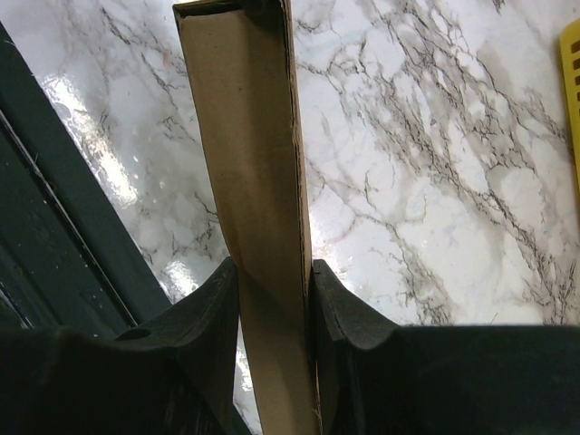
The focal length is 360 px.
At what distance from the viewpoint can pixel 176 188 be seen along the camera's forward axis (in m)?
0.282

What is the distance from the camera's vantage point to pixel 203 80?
109mm

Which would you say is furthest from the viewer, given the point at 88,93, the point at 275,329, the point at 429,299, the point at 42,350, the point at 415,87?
the point at 429,299

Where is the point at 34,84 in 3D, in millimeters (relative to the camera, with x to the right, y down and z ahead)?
(-190, -99, 259)

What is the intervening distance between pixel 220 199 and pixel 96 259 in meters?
0.206

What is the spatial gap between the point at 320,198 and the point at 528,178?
0.690ft

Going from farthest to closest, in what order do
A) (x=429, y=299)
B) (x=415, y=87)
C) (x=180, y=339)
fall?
1. (x=429, y=299)
2. (x=415, y=87)
3. (x=180, y=339)

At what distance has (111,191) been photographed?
0.274 meters

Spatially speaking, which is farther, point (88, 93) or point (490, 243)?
point (490, 243)

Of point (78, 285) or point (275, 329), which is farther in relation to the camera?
point (78, 285)

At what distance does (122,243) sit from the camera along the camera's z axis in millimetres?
281

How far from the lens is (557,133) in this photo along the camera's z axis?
343 millimetres

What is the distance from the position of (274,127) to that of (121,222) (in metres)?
0.212

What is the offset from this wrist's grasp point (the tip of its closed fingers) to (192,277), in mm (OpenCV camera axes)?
(-76, 28, 143)

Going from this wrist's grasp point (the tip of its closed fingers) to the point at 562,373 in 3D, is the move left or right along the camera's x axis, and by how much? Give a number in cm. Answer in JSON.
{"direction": "right", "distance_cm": 3.0}

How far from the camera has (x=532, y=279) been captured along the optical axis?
35.5cm

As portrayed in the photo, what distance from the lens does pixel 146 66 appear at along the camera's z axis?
0.270m

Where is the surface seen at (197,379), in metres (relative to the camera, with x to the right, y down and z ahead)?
(-0.017, 0.029, 0.065)

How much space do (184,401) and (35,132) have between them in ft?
0.923

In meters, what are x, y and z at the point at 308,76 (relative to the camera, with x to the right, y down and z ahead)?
(0.013, -0.118, 0.293)

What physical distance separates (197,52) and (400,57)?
25.2cm

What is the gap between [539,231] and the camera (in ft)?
1.150

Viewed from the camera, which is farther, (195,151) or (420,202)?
(420,202)

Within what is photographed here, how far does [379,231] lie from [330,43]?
0.544 feet

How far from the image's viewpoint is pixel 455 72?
31.7cm

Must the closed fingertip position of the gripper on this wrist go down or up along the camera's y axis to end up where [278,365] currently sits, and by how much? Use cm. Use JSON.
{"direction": "down", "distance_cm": 4.2}

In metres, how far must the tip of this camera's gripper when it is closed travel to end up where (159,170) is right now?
0.173
